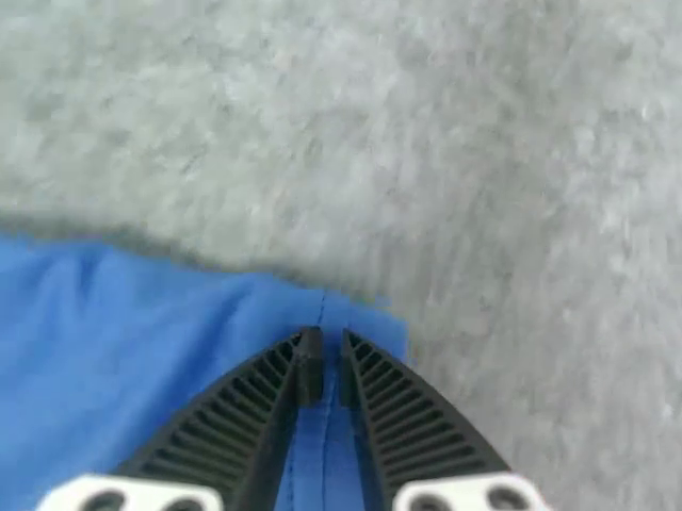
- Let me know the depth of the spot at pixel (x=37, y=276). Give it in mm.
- Approximately 110 millimeters.
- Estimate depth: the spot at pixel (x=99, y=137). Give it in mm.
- Approximately 128 millimeters.
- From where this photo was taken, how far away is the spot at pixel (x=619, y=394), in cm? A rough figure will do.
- Approximately 16 centimeters.
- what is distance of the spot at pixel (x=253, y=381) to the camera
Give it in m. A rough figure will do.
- Approximately 0.11 meters.
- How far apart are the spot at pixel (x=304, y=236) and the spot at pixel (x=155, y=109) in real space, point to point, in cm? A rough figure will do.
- Approximately 5 centimeters.
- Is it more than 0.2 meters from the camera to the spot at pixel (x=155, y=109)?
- No.
